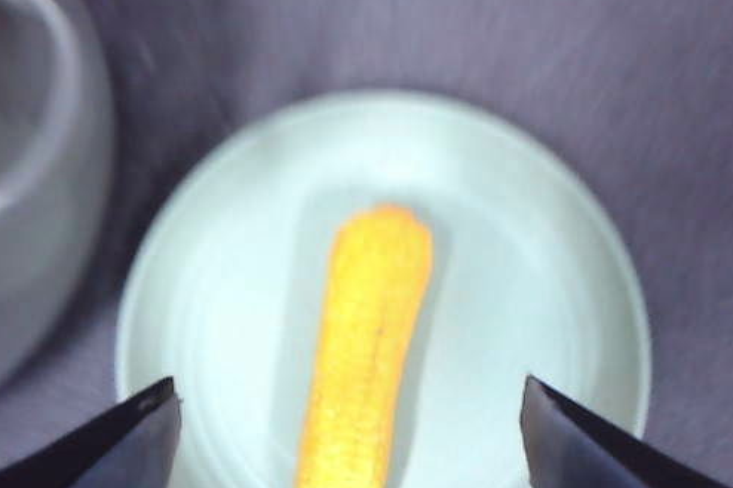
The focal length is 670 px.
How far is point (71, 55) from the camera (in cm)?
17.4
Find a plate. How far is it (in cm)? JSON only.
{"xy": [534, 281], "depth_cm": 27.5}
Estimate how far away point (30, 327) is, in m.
0.252
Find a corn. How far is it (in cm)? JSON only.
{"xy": [362, 380], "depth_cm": 23.9}
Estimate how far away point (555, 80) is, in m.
0.298
